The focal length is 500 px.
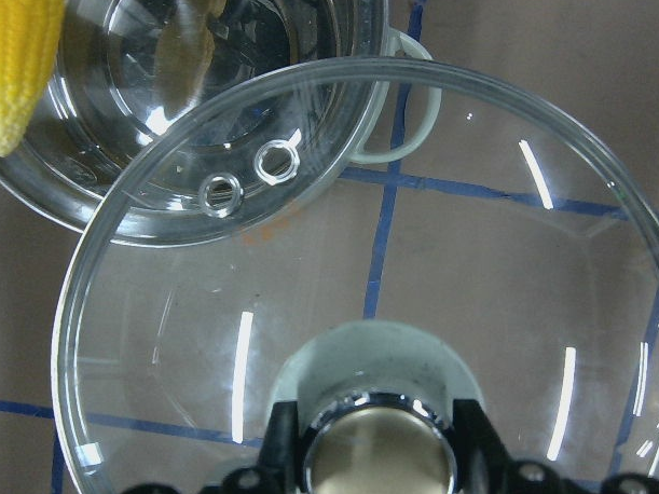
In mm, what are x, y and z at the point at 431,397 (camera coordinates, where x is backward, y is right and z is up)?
(-141, 29, -42)

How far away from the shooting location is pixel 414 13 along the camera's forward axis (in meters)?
0.376

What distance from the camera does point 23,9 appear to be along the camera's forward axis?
27.4 cm

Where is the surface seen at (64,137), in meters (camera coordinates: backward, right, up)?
(-0.322, -0.169, 0.070)

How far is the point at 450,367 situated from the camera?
0.154 metres

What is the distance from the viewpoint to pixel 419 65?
17.8cm

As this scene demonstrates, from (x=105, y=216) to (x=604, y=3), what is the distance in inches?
15.12

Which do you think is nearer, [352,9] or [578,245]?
[352,9]

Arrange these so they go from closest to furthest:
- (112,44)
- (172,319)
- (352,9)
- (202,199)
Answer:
(352,9), (202,199), (112,44), (172,319)

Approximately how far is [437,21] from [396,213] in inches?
5.81

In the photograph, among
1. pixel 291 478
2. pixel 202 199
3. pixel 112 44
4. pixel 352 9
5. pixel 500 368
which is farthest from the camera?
pixel 500 368

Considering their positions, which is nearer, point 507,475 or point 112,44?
point 507,475

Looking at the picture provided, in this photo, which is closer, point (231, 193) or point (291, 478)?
point (291, 478)

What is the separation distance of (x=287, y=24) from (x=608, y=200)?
28.0 centimetres

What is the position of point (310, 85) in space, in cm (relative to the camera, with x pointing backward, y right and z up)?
(-18.3, -0.7, 5.9)

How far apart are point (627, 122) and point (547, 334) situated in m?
0.179

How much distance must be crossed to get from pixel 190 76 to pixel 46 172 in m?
0.124

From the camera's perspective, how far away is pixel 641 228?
7.08 inches

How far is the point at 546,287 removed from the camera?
1.329 feet

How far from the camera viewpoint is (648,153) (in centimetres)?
38.8

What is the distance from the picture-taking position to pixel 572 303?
1.335 feet

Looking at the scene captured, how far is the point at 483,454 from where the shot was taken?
12.1 cm

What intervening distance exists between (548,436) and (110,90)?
441 millimetres
